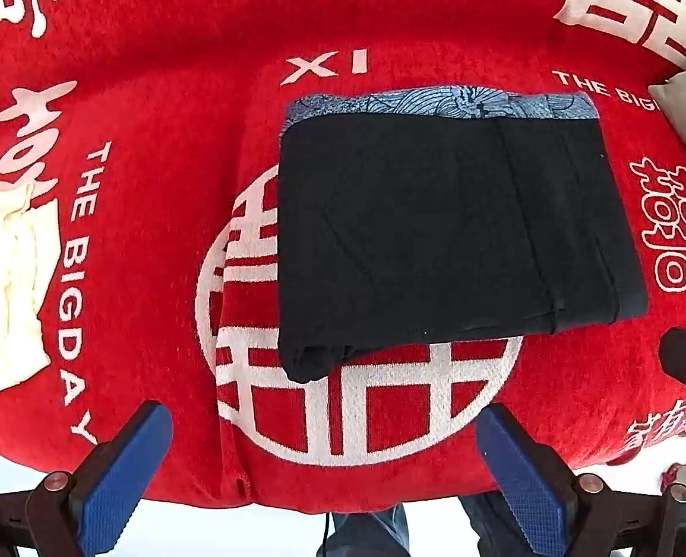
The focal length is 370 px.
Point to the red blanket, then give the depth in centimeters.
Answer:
(177, 89), 38.7 centimeters

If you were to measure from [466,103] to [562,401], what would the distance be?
0.894 feet

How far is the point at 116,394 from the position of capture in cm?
28.7

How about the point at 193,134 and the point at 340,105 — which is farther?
the point at 193,134

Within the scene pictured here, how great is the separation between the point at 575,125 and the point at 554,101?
0.088ft

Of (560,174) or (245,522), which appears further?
(245,522)

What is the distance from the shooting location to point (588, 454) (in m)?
0.29

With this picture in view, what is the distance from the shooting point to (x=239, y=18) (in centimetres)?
34.0

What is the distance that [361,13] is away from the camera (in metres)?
0.35

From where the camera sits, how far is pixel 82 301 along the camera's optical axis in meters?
0.30

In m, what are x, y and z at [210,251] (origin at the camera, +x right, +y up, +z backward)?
(-0.127, 0.027, -0.336)

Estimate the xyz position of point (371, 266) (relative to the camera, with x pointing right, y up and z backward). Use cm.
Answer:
(1.8, 0.7, -22.9)

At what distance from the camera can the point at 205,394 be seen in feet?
0.99

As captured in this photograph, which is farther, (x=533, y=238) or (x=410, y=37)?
(x=410, y=37)

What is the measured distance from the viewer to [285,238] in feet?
0.79

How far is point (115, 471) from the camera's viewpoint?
6.9 cm

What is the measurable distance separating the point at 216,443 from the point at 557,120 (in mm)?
412

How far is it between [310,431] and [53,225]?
0.36 meters
